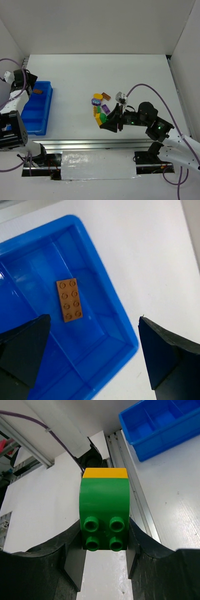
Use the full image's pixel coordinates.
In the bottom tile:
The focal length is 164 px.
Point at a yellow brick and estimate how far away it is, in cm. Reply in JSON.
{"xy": [105, 473], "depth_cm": 11.4}
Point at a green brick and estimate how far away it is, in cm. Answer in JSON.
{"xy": [104, 512], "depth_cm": 10.3}
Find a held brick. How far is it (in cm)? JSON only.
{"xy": [104, 500], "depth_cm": 10.1}
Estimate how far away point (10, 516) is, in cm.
72.4
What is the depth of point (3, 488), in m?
2.544
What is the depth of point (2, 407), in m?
0.592
